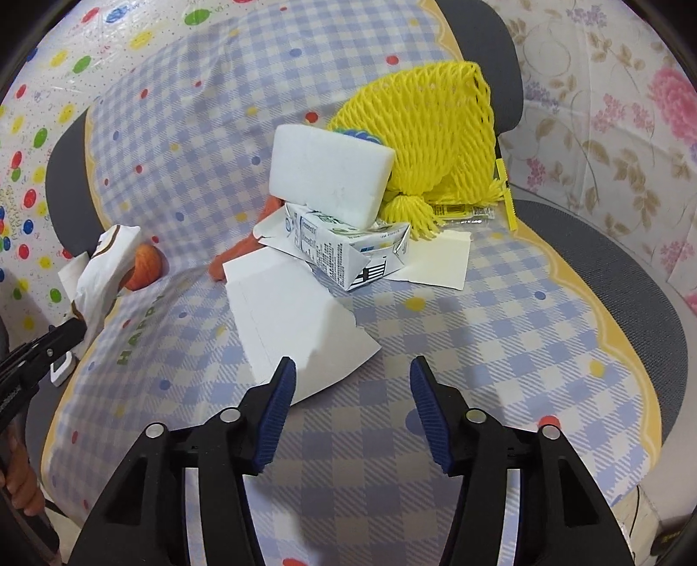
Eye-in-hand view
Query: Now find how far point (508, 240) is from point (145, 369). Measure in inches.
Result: about 13.9 inches
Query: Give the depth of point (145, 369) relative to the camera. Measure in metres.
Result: about 0.171 metres
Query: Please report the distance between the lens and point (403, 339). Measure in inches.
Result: about 6.6 inches
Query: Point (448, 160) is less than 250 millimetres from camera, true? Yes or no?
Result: yes
